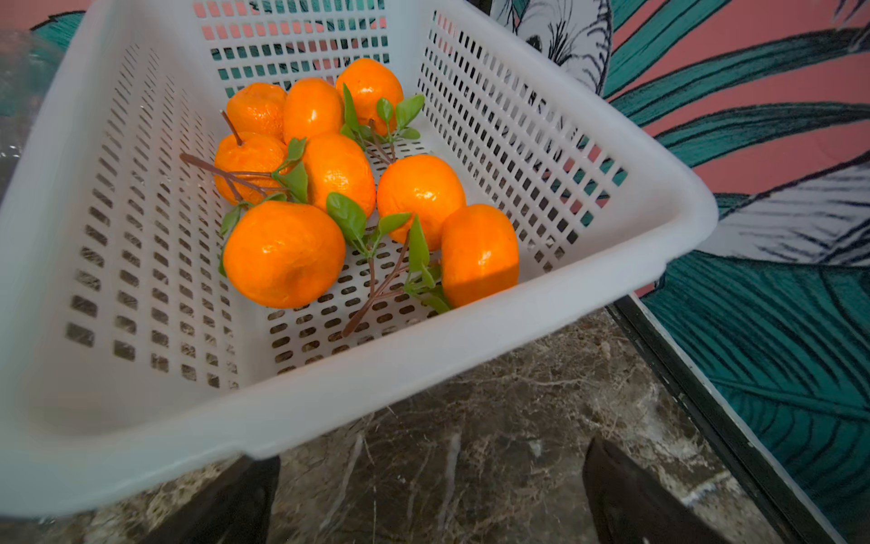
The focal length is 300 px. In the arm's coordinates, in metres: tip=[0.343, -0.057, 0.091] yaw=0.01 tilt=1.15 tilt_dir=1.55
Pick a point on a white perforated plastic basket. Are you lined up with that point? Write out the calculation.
White perforated plastic basket: at (470, 339)
Where the gripper would land if it went straight down: (420, 490)
Gap right in the image ≈ 0.010 m
Gap up in the image ≈ 0.026 m
Image right, in the arm's axes = (cos(yaw), sin(yaw)) = (cos(0.01), sin(0.01)) = (1.000, 0.010)
Image up, in the arm's axes = (-sin(yaw), cos(yaw)) = (-0.010, 1.000)
Move = gap right × image right + gap up × image up = 0.010 × (1.000, 0.010) + 0.026 × (-0.010, 1.000) = (0.010, 0.026) m
New position = tip + move = (0.343, -0.057) + (0.010, 0.026) = (0.353, -0.031) m
Length of the move = √(0.010² + 0.026²) = 0.028 m
Lined up (within 0.02 m)? 0.028 ≥ 0.02, so no
